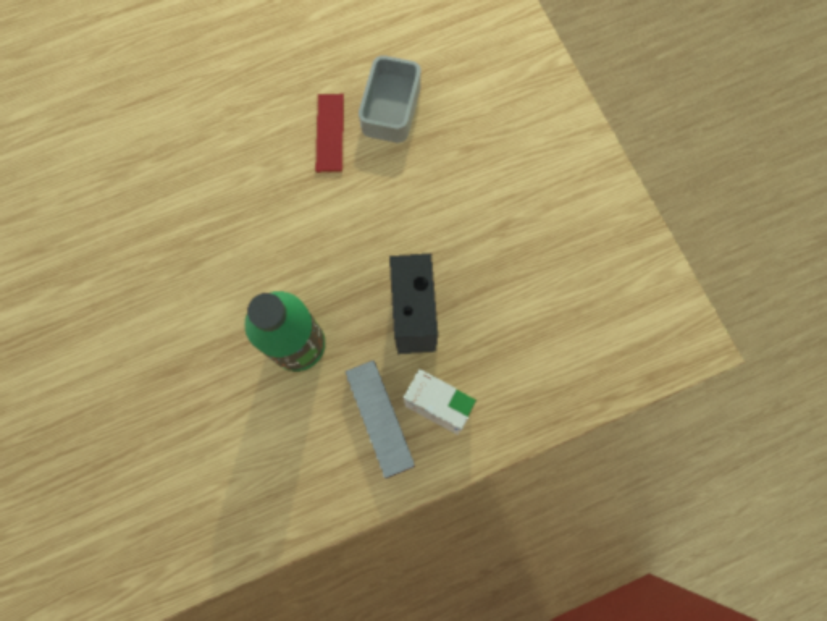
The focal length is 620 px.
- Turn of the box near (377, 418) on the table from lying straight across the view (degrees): 68°
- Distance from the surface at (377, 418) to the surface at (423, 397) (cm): 7 cm
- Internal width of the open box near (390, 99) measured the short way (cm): 5 cm
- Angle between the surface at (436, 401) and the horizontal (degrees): 1°
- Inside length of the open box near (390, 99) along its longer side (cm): 8 cm
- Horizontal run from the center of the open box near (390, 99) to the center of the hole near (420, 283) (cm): 24 cm
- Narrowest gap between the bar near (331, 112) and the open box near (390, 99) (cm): 2 cm
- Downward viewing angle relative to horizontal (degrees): 75°
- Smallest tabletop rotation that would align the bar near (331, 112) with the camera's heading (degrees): 3°
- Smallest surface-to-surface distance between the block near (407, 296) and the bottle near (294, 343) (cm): 7 cm
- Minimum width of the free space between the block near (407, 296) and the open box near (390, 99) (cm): 16 cm
